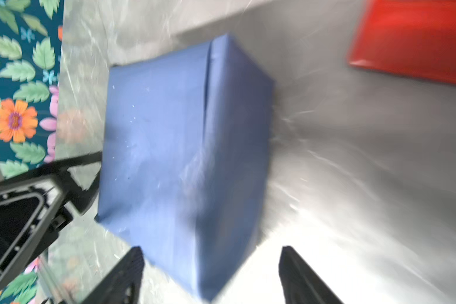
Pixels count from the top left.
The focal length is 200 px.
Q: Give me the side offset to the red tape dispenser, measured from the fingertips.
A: 3.4 inches right
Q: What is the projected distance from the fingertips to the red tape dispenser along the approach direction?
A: ~1.2 inches
